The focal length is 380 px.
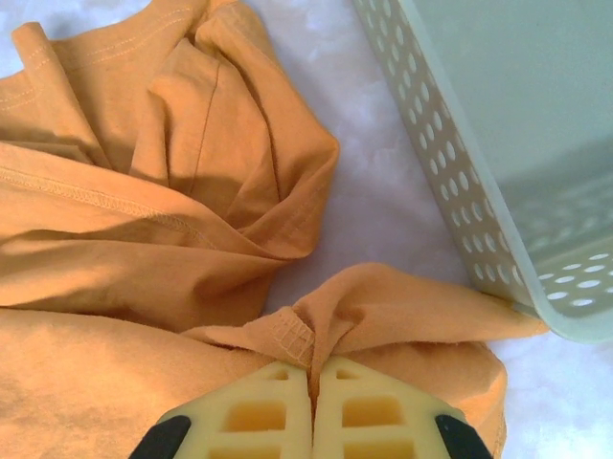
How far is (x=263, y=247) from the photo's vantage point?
0.206 m

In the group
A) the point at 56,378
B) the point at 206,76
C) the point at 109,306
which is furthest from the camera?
the point at 206,76

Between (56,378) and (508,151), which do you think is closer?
(56,378)

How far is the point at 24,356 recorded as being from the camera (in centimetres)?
16.2

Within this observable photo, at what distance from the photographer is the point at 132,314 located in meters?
0.187

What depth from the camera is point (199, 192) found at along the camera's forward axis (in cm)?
21.8

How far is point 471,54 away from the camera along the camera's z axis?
22.5 cm

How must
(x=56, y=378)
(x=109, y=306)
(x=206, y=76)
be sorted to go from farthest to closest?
(x=206, y=76) → (x=109, y=306) → (x=56, y=378)

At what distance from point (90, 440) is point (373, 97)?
22.7cm

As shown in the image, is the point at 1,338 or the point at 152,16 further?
the point at 152,16

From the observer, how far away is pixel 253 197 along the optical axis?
8.38 inches

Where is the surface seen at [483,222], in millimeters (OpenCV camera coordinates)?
(76, -5, 162)

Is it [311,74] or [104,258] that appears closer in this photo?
[104,258]

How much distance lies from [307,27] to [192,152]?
0.107 meters

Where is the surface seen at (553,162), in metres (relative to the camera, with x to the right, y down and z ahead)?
(0.145, -0.042, 0.219)

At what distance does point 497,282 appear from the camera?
0.173 meters

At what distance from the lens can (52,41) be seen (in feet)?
0.727

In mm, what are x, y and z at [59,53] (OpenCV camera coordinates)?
(-147, -108, 222)

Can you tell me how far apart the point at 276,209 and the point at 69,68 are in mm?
153

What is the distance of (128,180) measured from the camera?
0.674 feet

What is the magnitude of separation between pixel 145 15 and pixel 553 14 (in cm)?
24.7

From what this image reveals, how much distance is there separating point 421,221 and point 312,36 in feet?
0.432

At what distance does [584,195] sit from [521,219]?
0.039m
